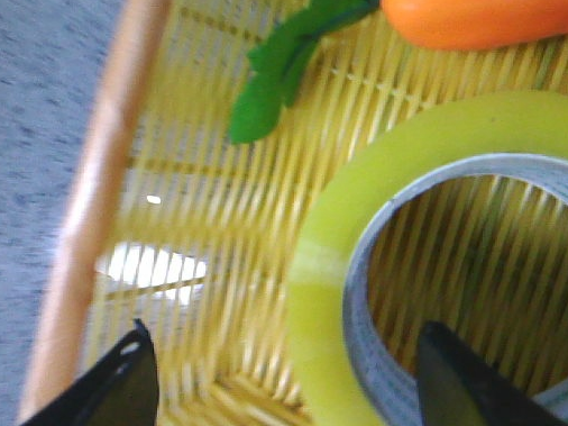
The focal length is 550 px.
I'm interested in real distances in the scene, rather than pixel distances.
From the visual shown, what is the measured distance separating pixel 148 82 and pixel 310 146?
0.213 ft

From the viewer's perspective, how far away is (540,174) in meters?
0.16

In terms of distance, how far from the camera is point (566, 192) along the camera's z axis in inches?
6.48

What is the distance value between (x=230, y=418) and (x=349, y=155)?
103 mm

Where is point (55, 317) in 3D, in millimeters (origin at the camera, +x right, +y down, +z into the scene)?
(-69, 32, 167)

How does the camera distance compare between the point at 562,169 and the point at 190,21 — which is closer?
the point at 562,169

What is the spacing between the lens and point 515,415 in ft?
0.26

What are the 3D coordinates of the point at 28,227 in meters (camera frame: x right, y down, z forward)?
(-0.112, 0.006, 0.241)

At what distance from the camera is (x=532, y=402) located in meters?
0.08

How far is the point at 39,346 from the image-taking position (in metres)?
0.17

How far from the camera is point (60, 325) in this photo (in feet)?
0.55

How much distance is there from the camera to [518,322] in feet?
0.62

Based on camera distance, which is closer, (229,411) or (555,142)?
(555,142)

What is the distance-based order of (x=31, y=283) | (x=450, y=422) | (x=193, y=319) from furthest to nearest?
(x=31, y=283) → (x=193, y=319) → (x=450, y=422)

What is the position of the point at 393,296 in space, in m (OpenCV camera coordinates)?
(0.040, 0.030, 0.201)

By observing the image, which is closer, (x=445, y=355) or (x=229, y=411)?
(x=445, y=355)

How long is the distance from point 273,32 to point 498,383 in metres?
0.14

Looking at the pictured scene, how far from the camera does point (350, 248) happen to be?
0.477 ft

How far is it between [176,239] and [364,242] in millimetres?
75

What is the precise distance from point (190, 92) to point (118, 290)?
69 millimetres

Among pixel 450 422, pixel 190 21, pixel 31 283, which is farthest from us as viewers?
pixel 31 283

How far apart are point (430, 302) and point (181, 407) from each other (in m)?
0.10

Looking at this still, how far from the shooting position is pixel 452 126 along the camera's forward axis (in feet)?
0.47
